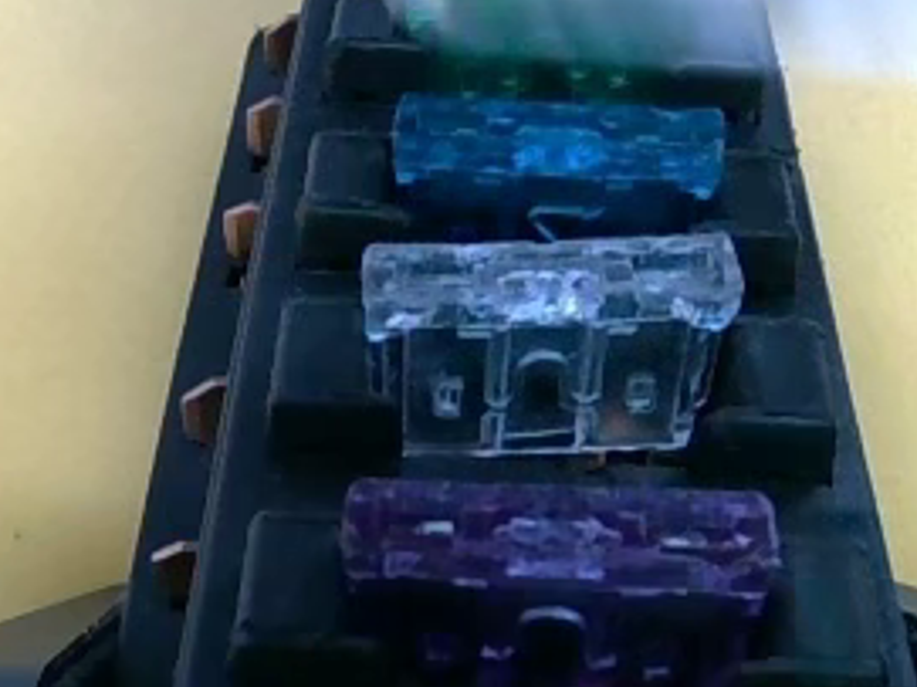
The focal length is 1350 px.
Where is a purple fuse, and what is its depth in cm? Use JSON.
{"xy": [614, 593], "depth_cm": 6.2}
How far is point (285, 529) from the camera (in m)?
0.07
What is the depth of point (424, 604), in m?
0.06
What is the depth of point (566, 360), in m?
0.08
